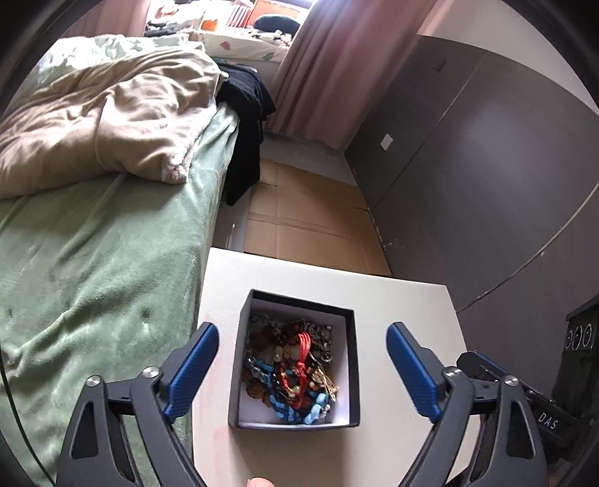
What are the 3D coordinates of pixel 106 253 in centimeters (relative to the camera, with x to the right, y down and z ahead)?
(-23.1, -0.9, 20.1)

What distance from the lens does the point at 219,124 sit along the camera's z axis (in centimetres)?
46.3

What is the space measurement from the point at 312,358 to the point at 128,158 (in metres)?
0.350

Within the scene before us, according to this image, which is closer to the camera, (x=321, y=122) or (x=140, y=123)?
(x=140, y=123)

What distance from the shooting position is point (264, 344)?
20.2 cm

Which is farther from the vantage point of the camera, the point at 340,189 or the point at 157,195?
the point at 340,189

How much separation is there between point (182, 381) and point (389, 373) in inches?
10.54

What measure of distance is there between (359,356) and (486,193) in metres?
0.762

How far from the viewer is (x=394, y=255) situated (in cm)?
104.5

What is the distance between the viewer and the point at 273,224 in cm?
95.8

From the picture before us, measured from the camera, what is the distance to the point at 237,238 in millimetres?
853

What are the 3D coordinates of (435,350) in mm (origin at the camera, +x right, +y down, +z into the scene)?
(215, 145, 305)

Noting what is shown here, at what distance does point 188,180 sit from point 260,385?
0.312 m

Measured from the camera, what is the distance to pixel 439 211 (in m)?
0.809

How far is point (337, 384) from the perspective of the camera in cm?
20.2

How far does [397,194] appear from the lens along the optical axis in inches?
42.10

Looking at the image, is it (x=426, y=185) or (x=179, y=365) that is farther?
(x=426, y=185)
